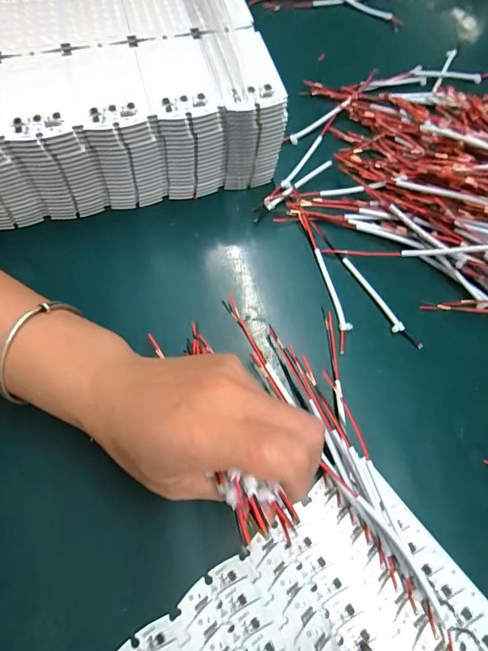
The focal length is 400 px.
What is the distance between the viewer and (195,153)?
1.039 feet

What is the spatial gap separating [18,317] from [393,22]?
0.523 m

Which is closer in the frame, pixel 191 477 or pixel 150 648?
pixel 191 477

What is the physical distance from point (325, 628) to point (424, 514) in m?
0.091

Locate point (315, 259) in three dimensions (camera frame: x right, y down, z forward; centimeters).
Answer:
(5.9, -5.4, 33.3)

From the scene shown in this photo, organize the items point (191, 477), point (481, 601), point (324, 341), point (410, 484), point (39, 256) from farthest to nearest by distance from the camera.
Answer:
point (39, 256)
point (324, 341)
point (410, 484)
point (481, 601)
point (191, 477)

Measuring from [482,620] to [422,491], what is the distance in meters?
0.070

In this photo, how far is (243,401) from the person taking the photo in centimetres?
19.1

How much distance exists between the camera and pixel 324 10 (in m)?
0.481

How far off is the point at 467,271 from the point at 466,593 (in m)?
0.222

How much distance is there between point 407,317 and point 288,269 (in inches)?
3.96

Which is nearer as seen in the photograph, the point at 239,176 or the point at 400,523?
the point at 400,523

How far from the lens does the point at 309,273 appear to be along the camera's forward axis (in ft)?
1.076

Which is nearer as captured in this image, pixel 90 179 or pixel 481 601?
pixel 481 601

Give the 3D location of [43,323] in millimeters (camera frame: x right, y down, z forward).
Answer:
(-116, -1, 234)

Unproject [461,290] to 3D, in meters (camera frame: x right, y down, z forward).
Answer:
(0.173, -0.028, 0.320)

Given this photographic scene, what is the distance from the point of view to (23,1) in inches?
12.91

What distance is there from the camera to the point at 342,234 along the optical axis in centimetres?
34.4

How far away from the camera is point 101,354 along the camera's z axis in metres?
0.234

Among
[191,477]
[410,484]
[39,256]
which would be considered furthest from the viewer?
[39,256]

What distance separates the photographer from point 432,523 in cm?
25.2

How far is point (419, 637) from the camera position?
0.213m

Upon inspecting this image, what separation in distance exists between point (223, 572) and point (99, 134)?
0.973ft
